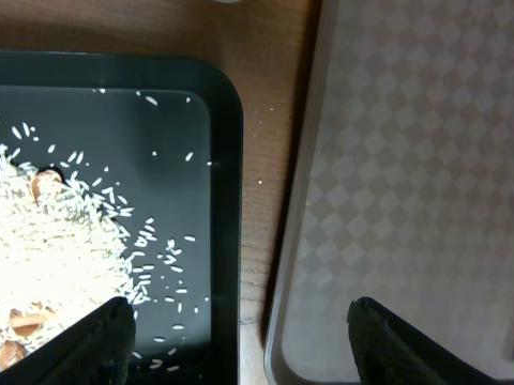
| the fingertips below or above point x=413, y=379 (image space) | above |
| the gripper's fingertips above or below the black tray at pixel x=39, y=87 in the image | below |
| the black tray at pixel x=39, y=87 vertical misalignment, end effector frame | up: 4.4 cm |
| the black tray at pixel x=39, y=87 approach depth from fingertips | 10.4 cm |
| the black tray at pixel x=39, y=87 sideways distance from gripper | left: 9.8 cm |
